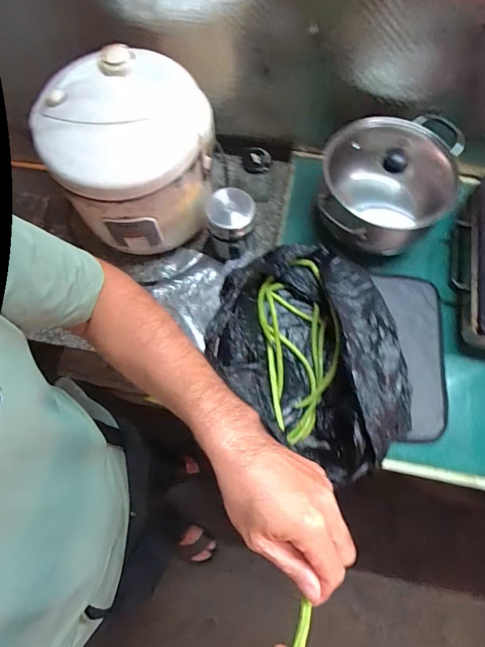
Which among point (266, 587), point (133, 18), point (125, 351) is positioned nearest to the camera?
point (125, 351)

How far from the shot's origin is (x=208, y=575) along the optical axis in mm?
1337

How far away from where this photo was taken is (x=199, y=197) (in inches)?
26.79

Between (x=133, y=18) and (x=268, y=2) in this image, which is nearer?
(x=268, y=2)

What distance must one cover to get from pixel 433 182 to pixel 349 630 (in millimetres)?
1451

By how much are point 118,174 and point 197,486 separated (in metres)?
1.157

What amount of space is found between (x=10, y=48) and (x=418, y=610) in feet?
6.262

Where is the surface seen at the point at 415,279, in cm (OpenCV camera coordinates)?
(31.9, -8.1, 71.9)

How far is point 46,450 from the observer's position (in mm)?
314

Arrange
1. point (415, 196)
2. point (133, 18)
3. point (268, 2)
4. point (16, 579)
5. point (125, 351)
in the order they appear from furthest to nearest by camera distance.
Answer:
point (415, 196)
point (133, 18)
point (268, 2)
point (125, 351)
point (16, 579)

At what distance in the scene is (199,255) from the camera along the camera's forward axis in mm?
743

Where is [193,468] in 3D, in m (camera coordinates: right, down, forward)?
(-0.178, 0.526, 1.411)

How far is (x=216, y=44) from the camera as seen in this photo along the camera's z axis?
0.663m

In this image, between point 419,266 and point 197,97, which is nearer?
point 197,97

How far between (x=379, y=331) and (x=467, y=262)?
0.259m

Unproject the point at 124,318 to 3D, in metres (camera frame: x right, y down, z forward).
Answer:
(-0.115, -0.005, 0.381)

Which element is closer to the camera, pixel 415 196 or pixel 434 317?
pixel 434 317

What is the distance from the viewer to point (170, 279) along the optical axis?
2.444 ft

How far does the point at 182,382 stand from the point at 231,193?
0.410 m

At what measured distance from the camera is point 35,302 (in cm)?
33.0

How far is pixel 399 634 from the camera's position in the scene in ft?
4.248

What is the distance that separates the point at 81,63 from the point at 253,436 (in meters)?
0.610

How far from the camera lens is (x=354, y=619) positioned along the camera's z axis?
4.385 ft
